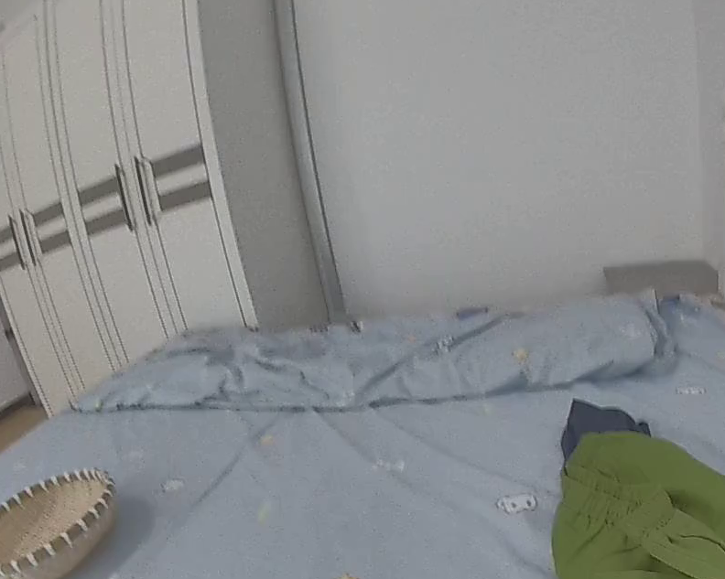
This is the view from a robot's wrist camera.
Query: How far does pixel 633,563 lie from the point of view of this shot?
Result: roughly 32.1 cm
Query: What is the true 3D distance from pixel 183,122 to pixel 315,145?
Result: roughly 57.0 cm
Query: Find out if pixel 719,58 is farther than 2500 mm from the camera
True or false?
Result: false
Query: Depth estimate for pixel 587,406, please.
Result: roughly 63.5 cm
